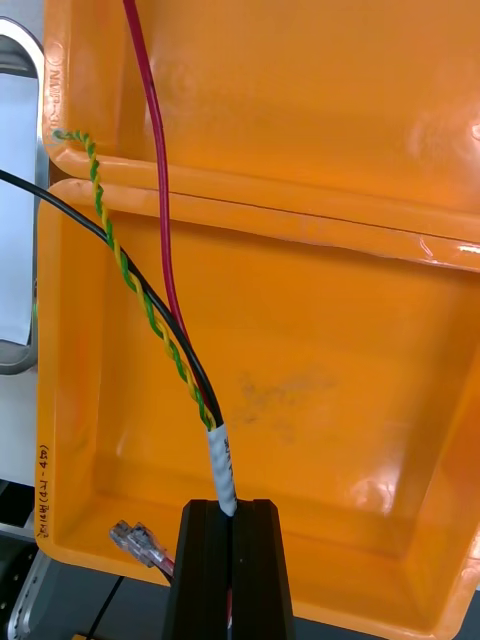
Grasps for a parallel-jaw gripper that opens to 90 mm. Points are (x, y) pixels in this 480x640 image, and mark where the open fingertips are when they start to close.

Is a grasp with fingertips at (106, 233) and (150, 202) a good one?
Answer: No

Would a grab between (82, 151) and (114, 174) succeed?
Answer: No

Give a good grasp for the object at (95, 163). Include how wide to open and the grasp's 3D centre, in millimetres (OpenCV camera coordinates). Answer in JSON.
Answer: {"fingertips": [[77, 171], [115, 147]], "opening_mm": 27, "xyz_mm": [-79, -93, 229]}

